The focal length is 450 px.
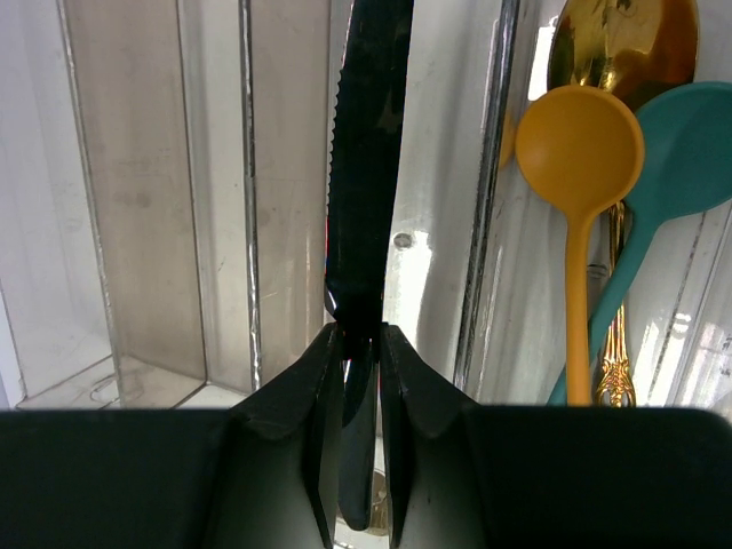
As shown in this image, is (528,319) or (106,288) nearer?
(528,319)

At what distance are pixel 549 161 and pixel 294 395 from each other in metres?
0.123

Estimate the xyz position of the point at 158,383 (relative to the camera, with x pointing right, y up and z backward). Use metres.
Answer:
(-0.123, -0.067, -0.271)

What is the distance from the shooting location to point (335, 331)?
5.39 inches

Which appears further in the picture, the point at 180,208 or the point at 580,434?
the point at 180,208

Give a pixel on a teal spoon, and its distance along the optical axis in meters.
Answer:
[687, 149], 0.139 meters

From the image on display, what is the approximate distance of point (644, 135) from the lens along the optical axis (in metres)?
0.139

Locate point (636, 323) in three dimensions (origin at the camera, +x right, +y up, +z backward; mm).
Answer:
(107, -20, -174)

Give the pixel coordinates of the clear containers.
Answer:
(136,205)

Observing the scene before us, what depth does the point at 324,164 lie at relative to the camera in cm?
20.4

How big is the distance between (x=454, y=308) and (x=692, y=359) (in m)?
0.092

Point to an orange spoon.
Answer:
(578, 149)

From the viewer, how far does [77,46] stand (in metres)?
0.239

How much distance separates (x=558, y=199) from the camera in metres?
0.162

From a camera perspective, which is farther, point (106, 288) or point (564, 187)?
point (106, 288)

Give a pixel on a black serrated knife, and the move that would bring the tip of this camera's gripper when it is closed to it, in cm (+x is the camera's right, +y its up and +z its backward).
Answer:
(367, 170), offset (0.1, 4.9, 2.6)

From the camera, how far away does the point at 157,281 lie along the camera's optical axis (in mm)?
267

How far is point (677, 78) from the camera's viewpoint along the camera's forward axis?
133mm

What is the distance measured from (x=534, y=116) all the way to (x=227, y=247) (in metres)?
0.163

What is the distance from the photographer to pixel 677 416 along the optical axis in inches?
1.30

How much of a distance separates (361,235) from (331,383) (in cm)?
4.7

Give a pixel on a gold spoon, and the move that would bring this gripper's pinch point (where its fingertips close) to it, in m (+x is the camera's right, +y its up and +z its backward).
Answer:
(625, 40), offset (0.074, 0.087, 0.023)
